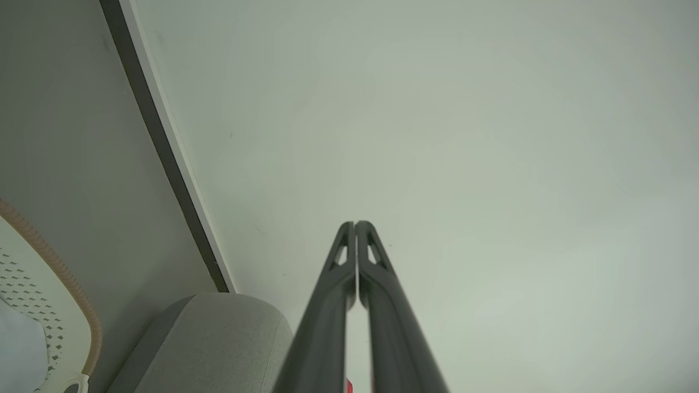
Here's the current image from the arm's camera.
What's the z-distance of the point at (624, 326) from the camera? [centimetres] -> About 100.1 cm
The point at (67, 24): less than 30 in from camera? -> Yes
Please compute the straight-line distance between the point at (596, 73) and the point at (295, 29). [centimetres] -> About 60.8 cm
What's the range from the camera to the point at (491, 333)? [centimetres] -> About 104.8 cm
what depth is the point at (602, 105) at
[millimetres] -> About 545 mm
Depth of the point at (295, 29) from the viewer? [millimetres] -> About 503 mm
